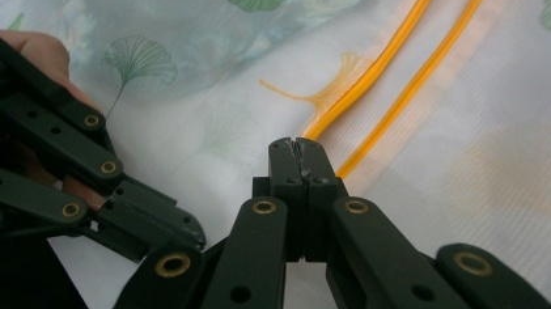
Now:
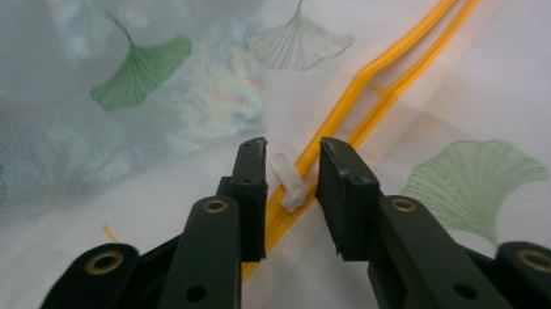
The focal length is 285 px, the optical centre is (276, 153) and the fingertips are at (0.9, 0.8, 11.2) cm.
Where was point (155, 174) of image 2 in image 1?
[293, 44]
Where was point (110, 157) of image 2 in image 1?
[251, 42]
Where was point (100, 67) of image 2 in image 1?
out of view
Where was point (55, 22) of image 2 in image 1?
out of view
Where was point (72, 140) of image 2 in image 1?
[213, 41]
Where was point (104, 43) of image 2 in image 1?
out of view
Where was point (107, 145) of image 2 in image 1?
[245, 36]
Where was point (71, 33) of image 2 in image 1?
out of view
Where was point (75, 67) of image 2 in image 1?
out of view
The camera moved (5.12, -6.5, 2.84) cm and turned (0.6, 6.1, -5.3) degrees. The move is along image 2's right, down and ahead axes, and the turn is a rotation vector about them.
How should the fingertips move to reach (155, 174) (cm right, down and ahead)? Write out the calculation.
In image 1: (293, 44)
Lens distortion: small
Without the rotation = (293, 44) rotated by (-0.6, -6.1, 5.3) degrees = (272, 48)
Parallax in y = 48 - 174 = -126 px
Pixels from centre = 48 - 153 = -105 px
Depth = (focal length * move down - pixels from centre * move ahead) / parallax = (285 * (-6.5) - (-105) * 2.84) / (-126) = (-1852.5 - (-298.2)) / (-126) = -1554.3 / (-126) = 12.3 cm
Right of the camera = (x - centre x) * depth / focal length = (155 - 276) * 12.3 / 285 = -5.2 cm
Down from the camera = (y - centre y) * depth / focal length = (174 - 153) * 12.3 / 285 = 0.9 cm
From the fingertips = (right, down, depth) - fingertips = (-5.2, 0.9, 12.3) - (0.9, 0.8, 11.2) = (-6.1, 0.1, 1.1) cm
Between the fingers? no
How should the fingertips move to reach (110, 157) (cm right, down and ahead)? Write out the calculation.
In image 1: (251, 42)
Lens distortion: small
Without the rotation = (251, 42) rotated by (-0.6, -6.1, 5.3) degrees = (231, 41)
Parallax in x = 231 - 110 = 121 px
Pixels from centre = 231 - 276 = -45 px
Depth = (focal length * move right - pixels from centre * move ahead) / parallax = (285 * 5.12 - (-45) * 2.84) / 121 = (1459.2 - (-127.8)) / 121 = 1587 / 121 = 13.1 cm
Right of the camera = (x - centre x) * depth / focal length = (110 - 276) * 13.1 / 285 = -7.6 cm
Down from the camera = (y - centre y) * depth / focal length = (157 - 153) * 13.1 / 285 = 0.2 cm
From the fingertips = (right, down, depth) - fingertips = (-7.6, 0.2, 13.1) - (0.9, 0.8, 11.2) = (-8.5, -0.6, 1.9) cm
Between the fingers? no
